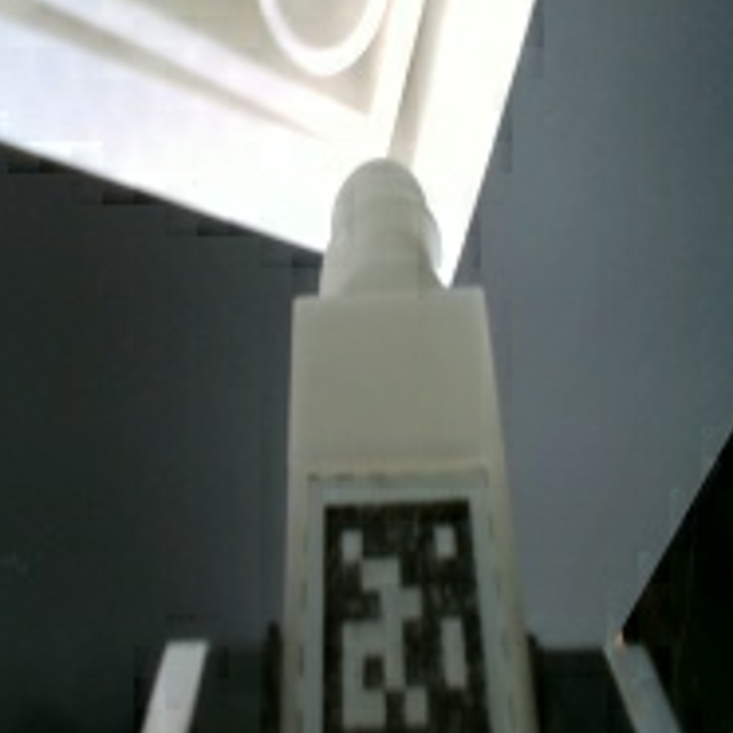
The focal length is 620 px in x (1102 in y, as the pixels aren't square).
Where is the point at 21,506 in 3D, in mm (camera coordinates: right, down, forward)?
(-140, 32, 254)

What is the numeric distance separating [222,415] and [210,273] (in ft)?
0.128

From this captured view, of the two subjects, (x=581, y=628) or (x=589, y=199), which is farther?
(x=581, y=628)

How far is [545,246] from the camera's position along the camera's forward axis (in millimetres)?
220

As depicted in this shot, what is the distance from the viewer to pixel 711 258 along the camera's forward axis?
0.227m

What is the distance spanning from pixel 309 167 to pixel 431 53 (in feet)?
0.120

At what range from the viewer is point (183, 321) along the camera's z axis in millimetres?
221

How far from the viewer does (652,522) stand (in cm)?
28.4

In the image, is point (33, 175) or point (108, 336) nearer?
point (33, 175)

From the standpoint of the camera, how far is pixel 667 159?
20.9 cm

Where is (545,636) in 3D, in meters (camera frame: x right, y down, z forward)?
(0.090, 0.076, 0.315)

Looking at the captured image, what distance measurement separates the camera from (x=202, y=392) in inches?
9.26

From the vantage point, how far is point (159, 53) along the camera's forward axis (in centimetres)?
15.4

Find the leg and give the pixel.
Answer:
[396, 514]

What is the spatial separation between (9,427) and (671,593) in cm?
124.6

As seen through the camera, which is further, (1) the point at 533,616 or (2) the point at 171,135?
(1) the point at 533,616

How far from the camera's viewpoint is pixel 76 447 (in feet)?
0.796

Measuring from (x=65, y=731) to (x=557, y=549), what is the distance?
25.1 centimetres
